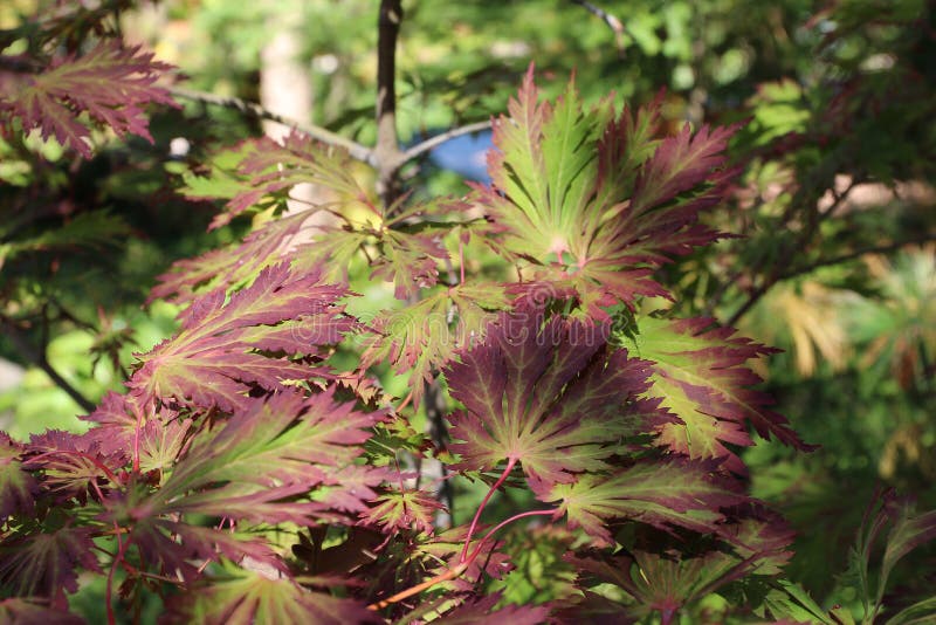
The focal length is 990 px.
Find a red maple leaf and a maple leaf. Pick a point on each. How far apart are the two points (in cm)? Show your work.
Red maple leaf: at (242, 338), depth ≈ 35.2 cm
Maple leaf: at (249, 480), depth ≈ 30.7 cm
Difference in the image plane ≈ 4.4 cm
Depth difference = 35.2 − 30.7 = 4.5 cm
Total distance = √(difference in the image plane² + depth difference²) = √(4.4² + 4.5²) = 6.3 cm
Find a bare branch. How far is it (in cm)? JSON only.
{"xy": [275, 117], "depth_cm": 51.2}
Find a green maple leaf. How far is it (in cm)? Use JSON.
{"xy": [598, 193], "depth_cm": 41.1}
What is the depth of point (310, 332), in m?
0.351
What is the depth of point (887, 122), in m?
0.613
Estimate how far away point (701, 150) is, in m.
0.401
